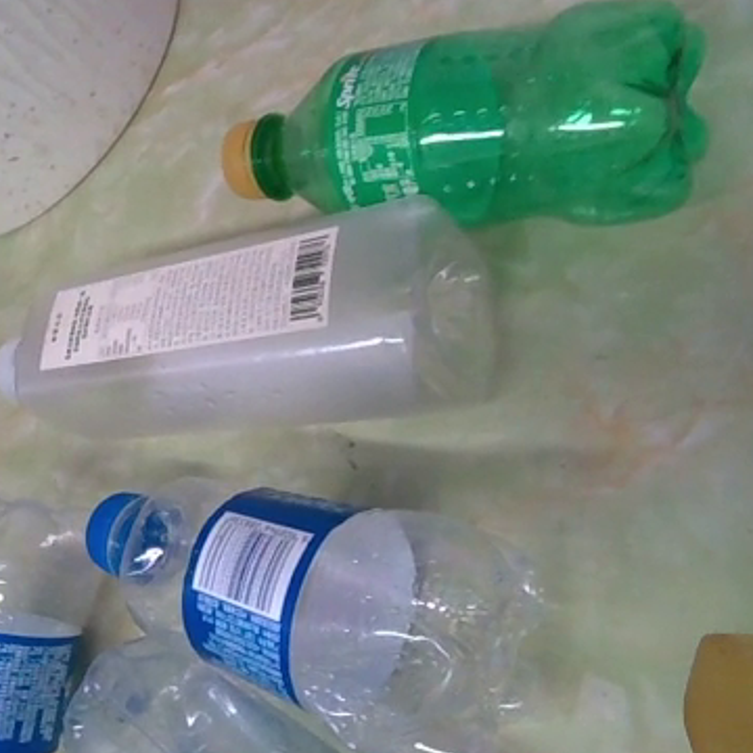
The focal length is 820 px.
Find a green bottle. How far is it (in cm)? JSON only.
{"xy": [561, 120], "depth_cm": 21.8}
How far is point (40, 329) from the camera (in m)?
0.31
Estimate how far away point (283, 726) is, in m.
0.22
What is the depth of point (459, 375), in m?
0.24
